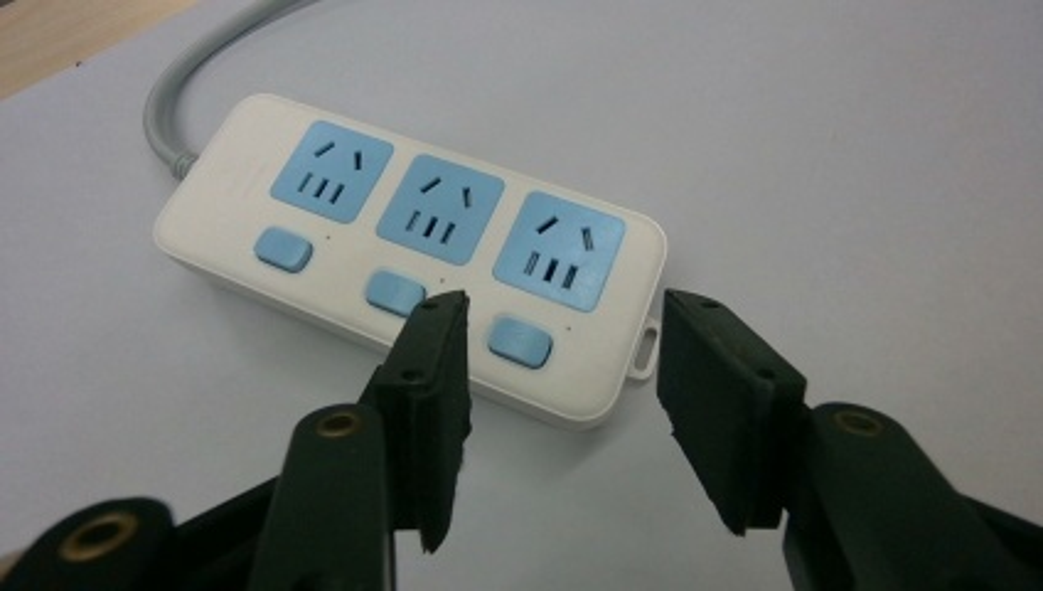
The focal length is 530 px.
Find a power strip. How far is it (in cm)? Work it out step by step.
Location: (335, 215)
Endpoints: (383, 351), (460, 156)
Size in pixels = sqrt((460 - 383)^2 + (351 - 156)^2) = 210 px
Real size: about 7.1 cm
Depth = focal length * real size / size in pixels = 530 * 7.1 / 210 = 17.9 cm
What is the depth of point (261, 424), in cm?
18.4
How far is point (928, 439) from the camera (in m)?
0.172
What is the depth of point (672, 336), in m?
0.101
